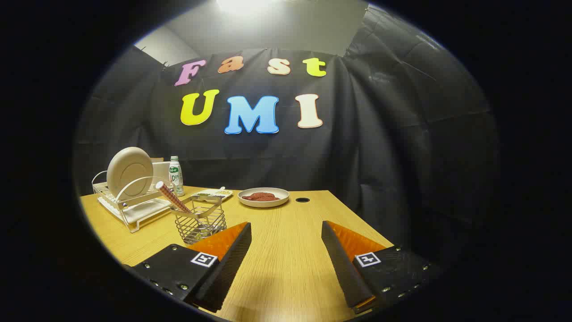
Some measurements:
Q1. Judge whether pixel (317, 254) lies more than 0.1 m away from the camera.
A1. Yes

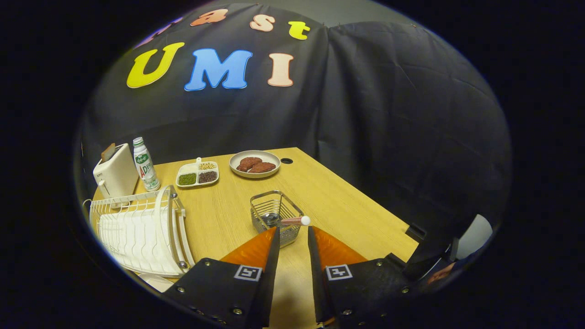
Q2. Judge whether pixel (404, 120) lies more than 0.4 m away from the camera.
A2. Yes

